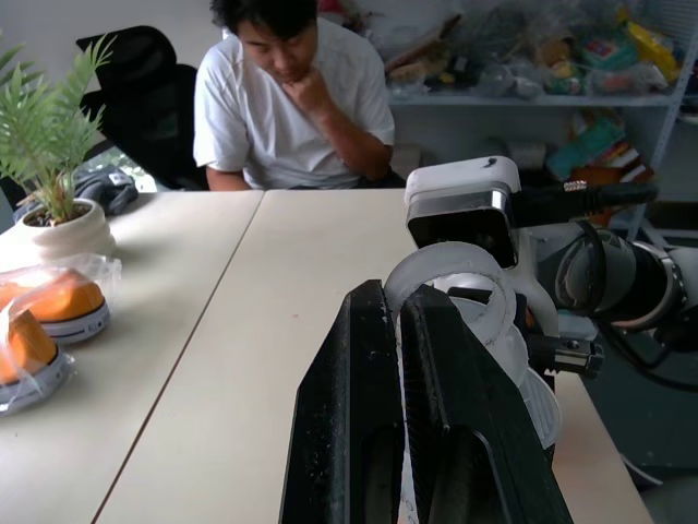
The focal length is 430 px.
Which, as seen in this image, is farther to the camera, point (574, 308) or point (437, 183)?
point (574, 308)

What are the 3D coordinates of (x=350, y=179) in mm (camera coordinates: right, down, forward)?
(4, -202, 1037)

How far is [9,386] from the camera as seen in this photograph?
348 mm

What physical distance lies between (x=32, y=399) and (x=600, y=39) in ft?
5.829

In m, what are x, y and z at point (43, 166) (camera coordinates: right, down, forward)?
(-0.336, -0.107, 0.466)

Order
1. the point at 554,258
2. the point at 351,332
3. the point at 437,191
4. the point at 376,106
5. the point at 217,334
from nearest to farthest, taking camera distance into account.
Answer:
the point at 351,332 → the point at 437,191 → the point at 554,258 → the point at 217,334 → the point at 376,106

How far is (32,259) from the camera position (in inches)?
22.07

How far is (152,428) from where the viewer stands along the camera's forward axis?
35.0 centimetres

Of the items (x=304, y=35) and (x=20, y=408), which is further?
(x=304, y=35)

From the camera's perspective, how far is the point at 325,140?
0.977 m

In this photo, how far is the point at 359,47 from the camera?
3.152 feet

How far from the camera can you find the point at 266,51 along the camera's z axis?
32.14 inches

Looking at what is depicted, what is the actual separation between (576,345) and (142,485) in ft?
1.009

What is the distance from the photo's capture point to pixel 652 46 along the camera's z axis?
4.386ft

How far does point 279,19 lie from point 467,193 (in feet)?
2.485

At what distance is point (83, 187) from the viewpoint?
659 mm

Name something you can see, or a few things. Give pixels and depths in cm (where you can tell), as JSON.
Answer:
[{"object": "seated person", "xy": [292, 92], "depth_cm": 88.8}, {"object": "white plunger", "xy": [458, 281]}]

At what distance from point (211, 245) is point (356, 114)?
55.4cm
